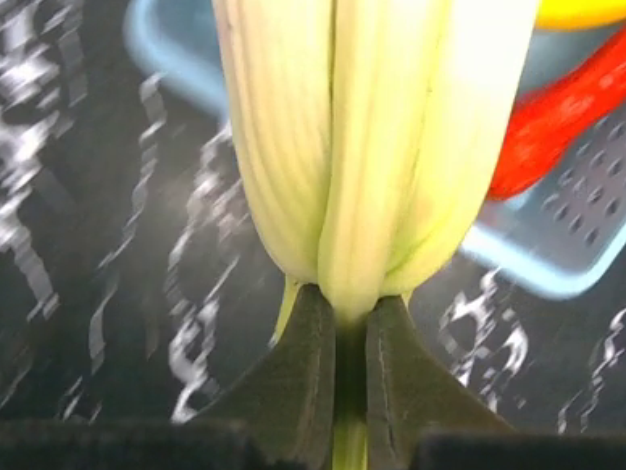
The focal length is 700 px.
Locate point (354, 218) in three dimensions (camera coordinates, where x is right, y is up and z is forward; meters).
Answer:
(0.007, 0.003, 0.118)

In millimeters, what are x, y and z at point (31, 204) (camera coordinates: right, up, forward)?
(-138, 16, 354)

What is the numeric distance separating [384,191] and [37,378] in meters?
0.324

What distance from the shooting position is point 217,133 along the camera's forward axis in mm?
345

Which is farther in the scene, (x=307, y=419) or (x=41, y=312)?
(x=41, y=312)

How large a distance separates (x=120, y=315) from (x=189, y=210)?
69 mm

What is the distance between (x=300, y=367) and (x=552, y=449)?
0.067 metres

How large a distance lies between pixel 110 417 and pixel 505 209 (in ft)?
0.790

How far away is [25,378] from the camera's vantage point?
0.385 meters

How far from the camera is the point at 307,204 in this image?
12.3cm

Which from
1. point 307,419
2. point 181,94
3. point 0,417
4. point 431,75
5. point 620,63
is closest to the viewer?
point 307,419

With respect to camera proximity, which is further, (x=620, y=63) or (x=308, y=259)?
(x=620, y=63)

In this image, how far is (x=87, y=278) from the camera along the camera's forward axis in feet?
1.206

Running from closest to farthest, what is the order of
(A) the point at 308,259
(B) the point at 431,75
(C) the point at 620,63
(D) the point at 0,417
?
(B) the point at 431,75, (A) the point at 308,259, (C) the point at 620,63, (D) the point at 0,417

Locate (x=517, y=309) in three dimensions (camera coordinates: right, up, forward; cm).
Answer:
(11.3, -4.1, 38.0)

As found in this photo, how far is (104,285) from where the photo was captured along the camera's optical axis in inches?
14.53

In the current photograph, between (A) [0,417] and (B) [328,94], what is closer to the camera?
(B) [328,94]

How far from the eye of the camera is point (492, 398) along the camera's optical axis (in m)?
0.397

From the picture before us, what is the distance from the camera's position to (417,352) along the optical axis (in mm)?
103

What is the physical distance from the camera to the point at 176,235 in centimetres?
36.1

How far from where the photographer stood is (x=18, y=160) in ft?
1.139

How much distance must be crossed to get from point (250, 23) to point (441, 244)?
4.9cm

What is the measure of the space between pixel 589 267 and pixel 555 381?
0.136 meters
